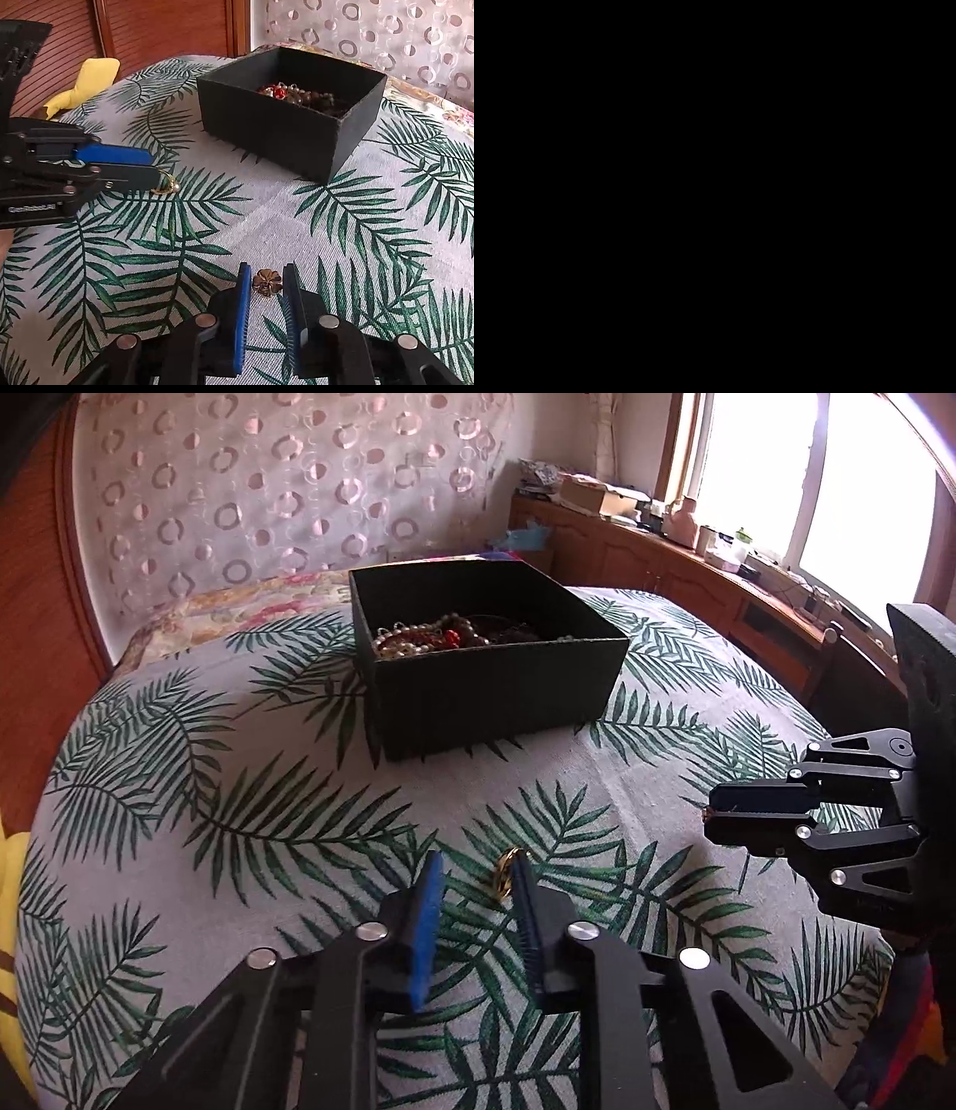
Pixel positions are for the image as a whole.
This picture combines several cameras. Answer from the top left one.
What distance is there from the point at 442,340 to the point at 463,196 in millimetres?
134

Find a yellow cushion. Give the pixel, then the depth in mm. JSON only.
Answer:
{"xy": [85, 81], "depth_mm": 523}

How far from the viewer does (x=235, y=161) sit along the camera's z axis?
204mm

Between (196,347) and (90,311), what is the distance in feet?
0.336

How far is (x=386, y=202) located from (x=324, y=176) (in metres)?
0.050

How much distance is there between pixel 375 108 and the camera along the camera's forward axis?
20.1cm

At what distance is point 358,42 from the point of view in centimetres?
155.6

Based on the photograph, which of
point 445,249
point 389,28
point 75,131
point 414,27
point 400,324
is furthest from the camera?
point 389,28

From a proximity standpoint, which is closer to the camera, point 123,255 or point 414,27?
point 123,255

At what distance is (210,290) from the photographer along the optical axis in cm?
13.2

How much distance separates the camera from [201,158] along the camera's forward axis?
21.1cm

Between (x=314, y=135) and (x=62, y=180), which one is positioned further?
(x=314, y=135)

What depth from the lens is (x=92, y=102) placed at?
34.6 cm

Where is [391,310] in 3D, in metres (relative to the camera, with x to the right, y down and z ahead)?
(0.082, 0.064, 0.109)

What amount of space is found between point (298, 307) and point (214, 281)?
0.207 feet

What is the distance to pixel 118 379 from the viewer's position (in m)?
0.050

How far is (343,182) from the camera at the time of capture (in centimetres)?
17.9

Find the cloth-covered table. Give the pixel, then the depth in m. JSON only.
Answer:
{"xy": [413, 228], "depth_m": 0.143}

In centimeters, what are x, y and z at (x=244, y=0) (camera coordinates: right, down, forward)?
(0.7, -164.7, 174.2)
